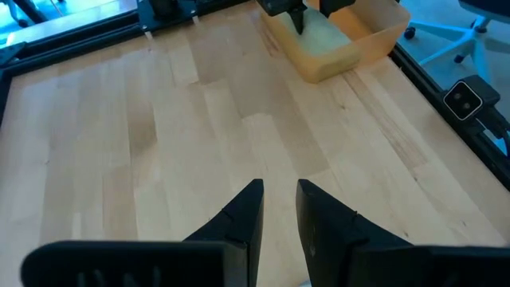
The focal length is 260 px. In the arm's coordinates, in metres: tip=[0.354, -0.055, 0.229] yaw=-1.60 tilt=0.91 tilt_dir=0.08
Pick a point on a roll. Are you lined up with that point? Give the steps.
Roll: at (323, 40)
Where the gripper would land if it went straight down: (293, 265)
Error right in the image ≈ 0.072 m
Error up in the image ≈ 0.317 m
Image right, in the arm's axes = (cos(yaw), sin(yaw)) = (cos(-1.60), sin(-1.60)) = (-0.029, -1.000)
Image up, in the arm's axes = (-sin(yaw), cos(yaw)) = (1.000, -0.029)
Move = error right × image right + error up × image up = 0.072 × (-0.029, -1.000) + 0.317 × (1.000, -0.029) = (0.315, -0.081) m
New position = tip + move = (0.354, -0.055) + (0.315, -0.081) = (0.669, -0.136) m
Length of the move = √(0.315² + (-0.081)²) = 0.325 m
Lined up (within 0.02 m)? 0.325 ≥ 0.02, so no
